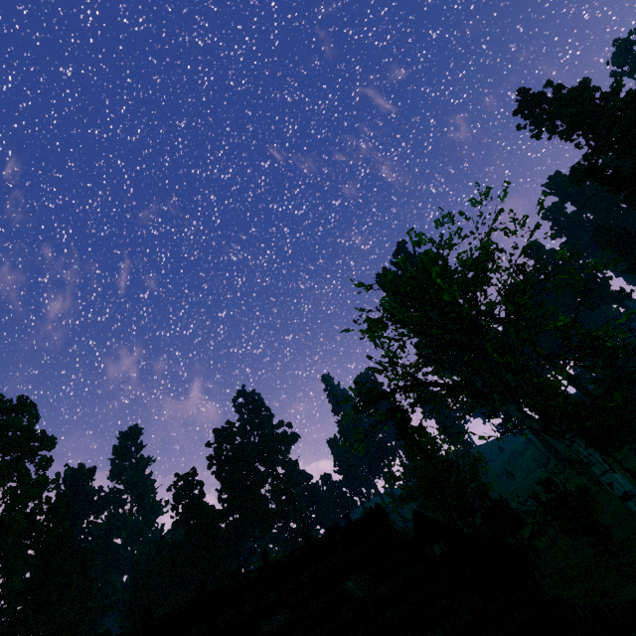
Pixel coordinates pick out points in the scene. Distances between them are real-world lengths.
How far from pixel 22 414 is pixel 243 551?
50289 mm

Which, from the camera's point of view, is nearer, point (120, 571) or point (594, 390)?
point (594, 390)

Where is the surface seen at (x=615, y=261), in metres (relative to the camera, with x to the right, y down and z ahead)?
(13.00, -2.45, 13.89)

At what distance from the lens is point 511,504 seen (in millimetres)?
62906

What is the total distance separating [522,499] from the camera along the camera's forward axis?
198 ft

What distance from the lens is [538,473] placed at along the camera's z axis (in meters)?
71.0

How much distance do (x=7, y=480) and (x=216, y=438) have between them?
33.9m

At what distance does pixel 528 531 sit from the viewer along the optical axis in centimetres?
5247

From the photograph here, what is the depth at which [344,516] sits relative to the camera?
1377 cm

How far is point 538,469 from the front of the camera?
243ft

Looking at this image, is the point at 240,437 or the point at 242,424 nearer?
the point at 240,437

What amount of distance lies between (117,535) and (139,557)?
11.5 metres

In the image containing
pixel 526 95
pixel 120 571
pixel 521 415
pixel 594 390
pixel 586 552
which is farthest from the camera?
pixel 120 571

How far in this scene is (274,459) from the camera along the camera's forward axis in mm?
72438

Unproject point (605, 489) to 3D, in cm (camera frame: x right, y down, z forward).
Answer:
(4097, 2441, 4528)

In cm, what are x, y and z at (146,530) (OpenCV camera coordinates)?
(-4279, 5296, 7938)

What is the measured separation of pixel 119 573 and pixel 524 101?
134067 millimetres

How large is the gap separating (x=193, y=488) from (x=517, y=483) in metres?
75.9

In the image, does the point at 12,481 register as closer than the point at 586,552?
No

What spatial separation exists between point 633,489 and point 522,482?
3297 inches

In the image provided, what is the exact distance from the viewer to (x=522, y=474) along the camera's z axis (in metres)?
79.4

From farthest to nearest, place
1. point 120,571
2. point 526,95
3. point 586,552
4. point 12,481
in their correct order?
point 120,571
point 526,95
point 12,481
point 586,552

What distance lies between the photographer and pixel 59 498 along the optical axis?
52.1 m
